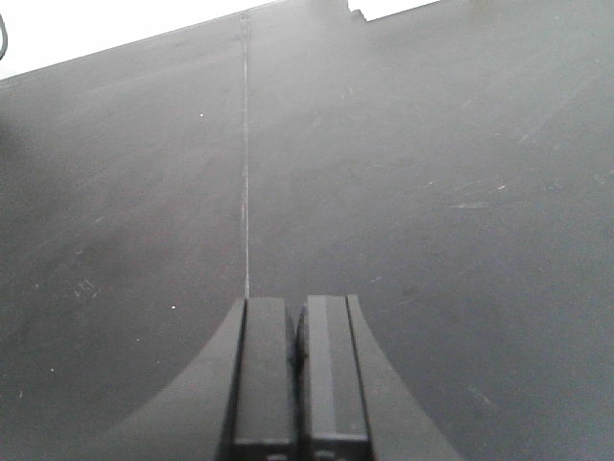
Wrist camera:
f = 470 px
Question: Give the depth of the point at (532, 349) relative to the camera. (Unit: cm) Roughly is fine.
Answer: Estimated at 23 centimetres.

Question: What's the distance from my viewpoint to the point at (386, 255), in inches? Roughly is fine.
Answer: I'd estimate 12 inches.

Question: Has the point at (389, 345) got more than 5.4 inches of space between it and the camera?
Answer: Yes

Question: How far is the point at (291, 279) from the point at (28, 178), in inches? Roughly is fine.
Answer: roughly 14 inches

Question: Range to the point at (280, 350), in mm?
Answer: Approximately 94 millimetres.

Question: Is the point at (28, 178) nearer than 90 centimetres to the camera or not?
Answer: Yes

